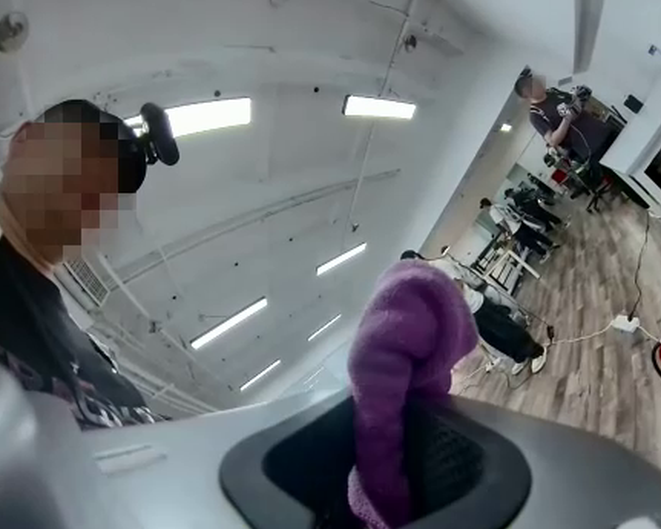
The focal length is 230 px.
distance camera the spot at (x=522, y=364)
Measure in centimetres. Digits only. 162.5
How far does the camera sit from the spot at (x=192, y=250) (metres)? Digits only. 2.944
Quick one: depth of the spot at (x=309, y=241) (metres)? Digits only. 4.397
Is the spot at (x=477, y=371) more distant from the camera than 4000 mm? No
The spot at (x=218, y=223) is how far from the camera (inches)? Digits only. 112.6
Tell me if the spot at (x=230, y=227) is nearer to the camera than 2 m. No
